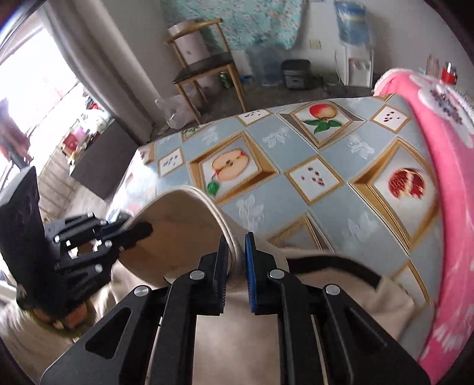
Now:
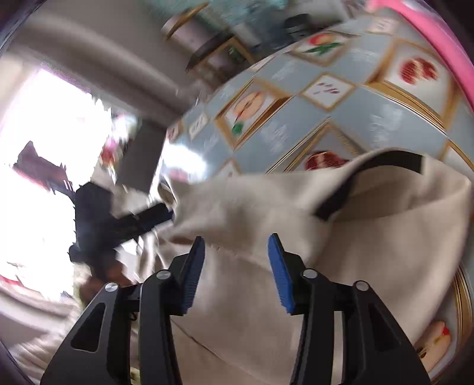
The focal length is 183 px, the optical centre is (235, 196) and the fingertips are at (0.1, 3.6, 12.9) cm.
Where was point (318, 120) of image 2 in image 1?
[297, 212]
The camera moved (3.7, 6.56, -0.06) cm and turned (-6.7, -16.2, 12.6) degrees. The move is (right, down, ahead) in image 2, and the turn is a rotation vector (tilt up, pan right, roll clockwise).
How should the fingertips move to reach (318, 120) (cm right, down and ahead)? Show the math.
In image 1: (297, 212)
Lens distortion: too large to triangulate
Depth ≈ 19.8 cm
Right of the camera ≈ 10.5 cm
Down from the camera ≈ -9.5 cm
From the fingertips = (right, down, depth) - fingertips = (10.5, -9.5, 19.8) - (0.1, 3.6, 12.9) = (10.4, -13.1, 6.9) cm
If I closed now, would that point be between the fingertips? no
